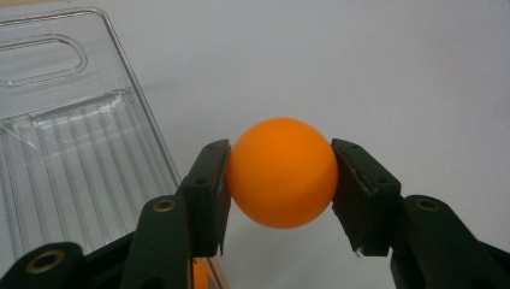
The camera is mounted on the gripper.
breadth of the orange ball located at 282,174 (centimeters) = 3.6
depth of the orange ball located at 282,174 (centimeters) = 7.8
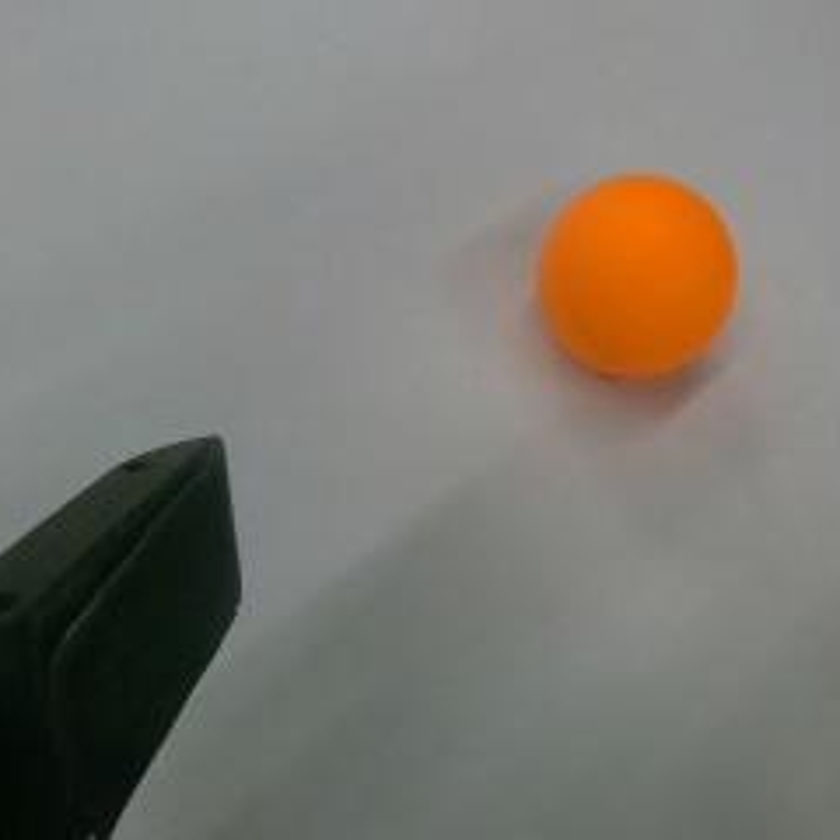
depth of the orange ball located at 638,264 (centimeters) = 13.8
